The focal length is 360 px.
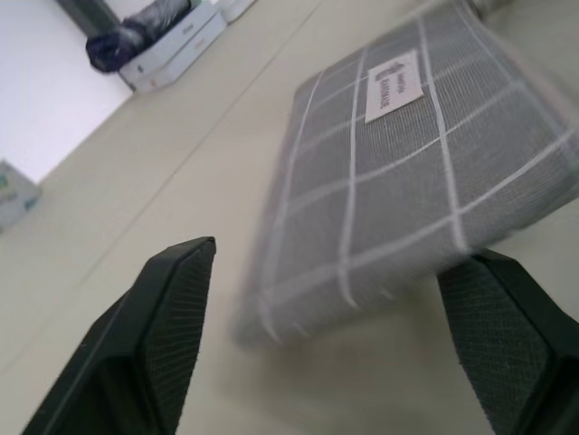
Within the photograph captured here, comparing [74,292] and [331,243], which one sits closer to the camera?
[331,243]

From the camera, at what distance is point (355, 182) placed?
0.125m

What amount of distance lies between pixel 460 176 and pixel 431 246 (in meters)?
0.025

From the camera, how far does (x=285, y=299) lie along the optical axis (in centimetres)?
10.6

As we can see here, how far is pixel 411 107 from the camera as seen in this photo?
0.140m

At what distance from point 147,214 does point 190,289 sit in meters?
0.207

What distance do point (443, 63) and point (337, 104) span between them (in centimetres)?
5.2

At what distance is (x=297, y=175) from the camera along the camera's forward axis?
0.160 m

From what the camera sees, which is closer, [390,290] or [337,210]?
[390,290]

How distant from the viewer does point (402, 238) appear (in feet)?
0.298

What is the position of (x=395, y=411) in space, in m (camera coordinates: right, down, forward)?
(0.026, 0.046, 0.085)

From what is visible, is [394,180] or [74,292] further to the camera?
[74,292]

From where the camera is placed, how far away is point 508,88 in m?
0.113

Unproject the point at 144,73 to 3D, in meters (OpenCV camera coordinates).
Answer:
(-0.212, -0.215, 0.523)

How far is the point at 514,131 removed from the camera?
95 millimetres

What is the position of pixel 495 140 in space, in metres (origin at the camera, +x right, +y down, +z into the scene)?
(0.057, -0.022, 0.099)

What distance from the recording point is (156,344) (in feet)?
0.212

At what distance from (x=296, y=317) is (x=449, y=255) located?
44 mm

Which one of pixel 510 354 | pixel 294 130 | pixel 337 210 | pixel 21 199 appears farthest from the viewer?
pixel 21 199

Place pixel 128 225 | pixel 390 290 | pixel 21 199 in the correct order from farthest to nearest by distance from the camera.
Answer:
pixel 21 199, pixel 128 225, pixel 390 290

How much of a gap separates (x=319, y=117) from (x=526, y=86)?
3.74 inches

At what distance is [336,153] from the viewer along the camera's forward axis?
0.489ft

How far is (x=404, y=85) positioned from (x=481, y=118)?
0.053 meters
